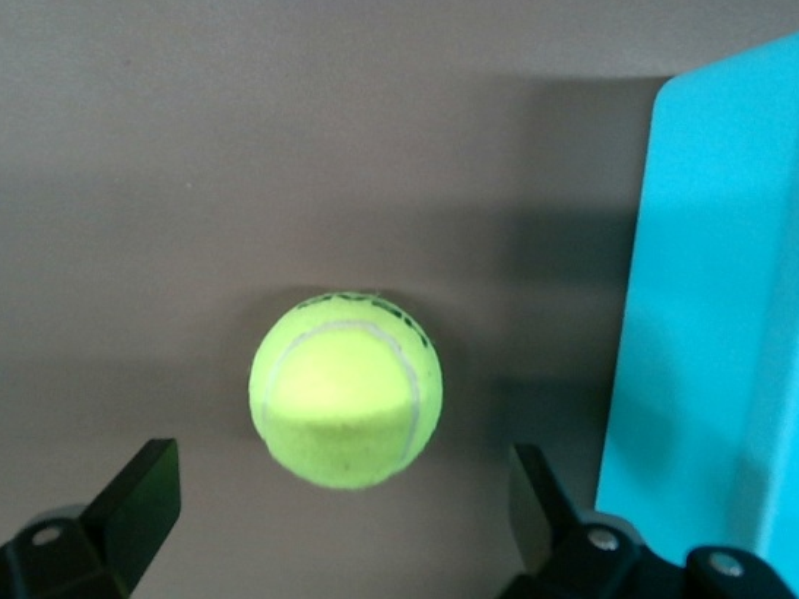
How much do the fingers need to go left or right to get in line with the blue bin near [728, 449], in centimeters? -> It comes to 10.4 centimeters right.
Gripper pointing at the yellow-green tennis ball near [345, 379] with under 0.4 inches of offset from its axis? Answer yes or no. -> No
